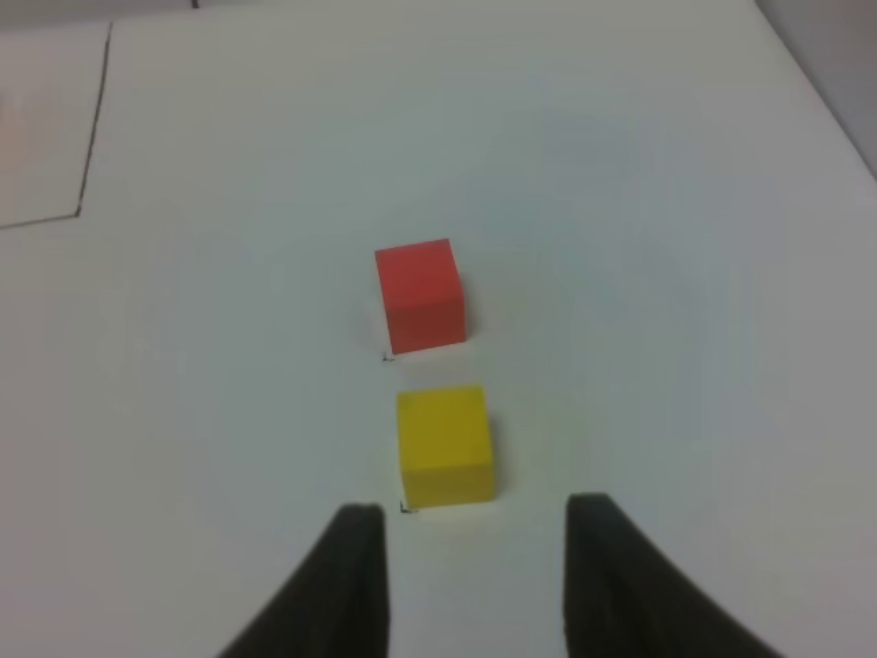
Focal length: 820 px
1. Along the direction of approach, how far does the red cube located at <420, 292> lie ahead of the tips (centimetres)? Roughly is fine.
29
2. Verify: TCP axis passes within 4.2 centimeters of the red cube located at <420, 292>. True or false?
False.
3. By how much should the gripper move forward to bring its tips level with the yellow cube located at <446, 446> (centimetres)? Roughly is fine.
21
